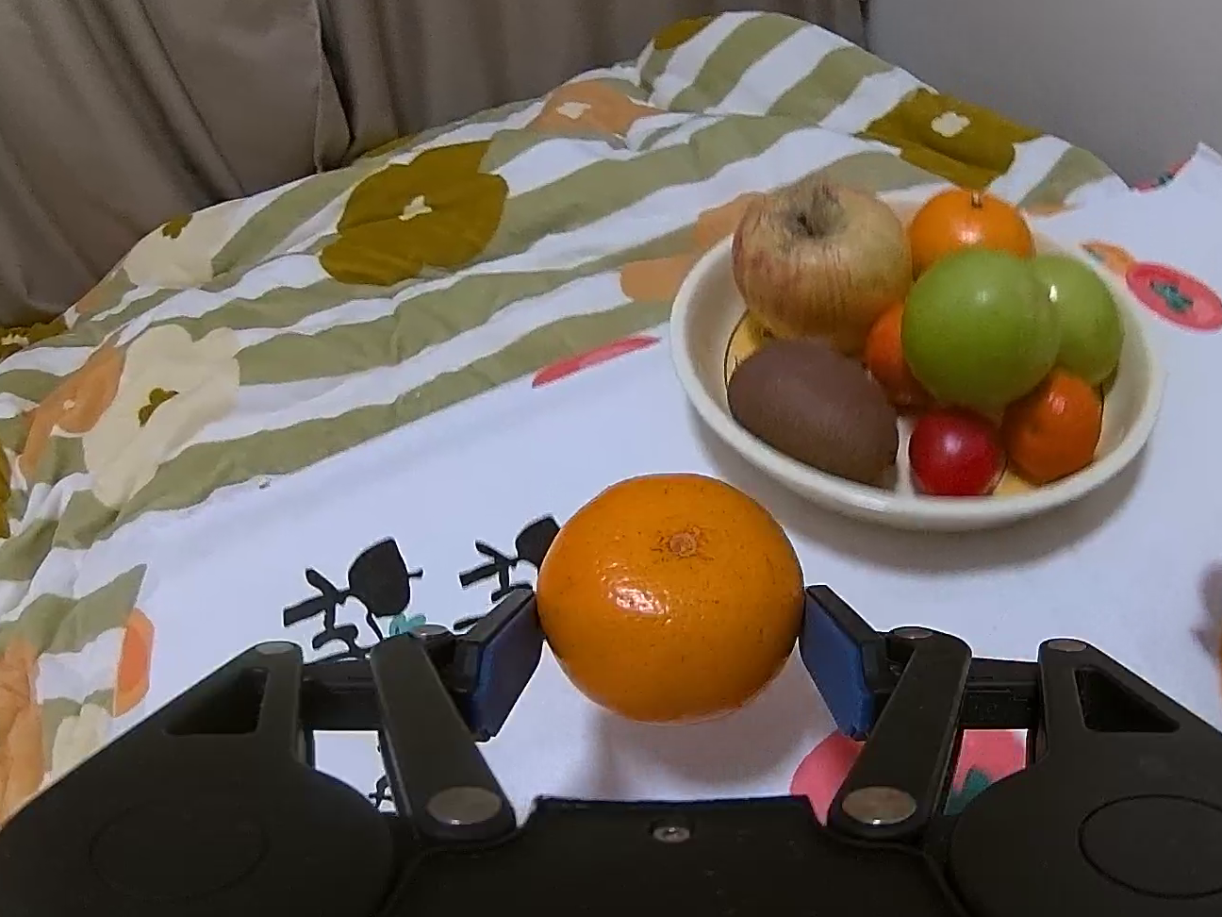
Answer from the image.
**Which side of the image would the orange at (x=668, y=595) move toward on its way to the red fruit at (x=956, y=455), the left or the right?**
Right.

**Is the orange at (x=668, y=595) less than 3 centimeters wide from edge to edge?**
No.

**To reach the red fruit at (x=956, y=455) in this image, which way should the orange at (x=668, y=595) go vertically?**
Up.

**The orange at (x=668, y=595) is where the red fruit at (x=956, y=455) needs to go. Does it have to move closer to the camera or farther from the camera?**
Closer.

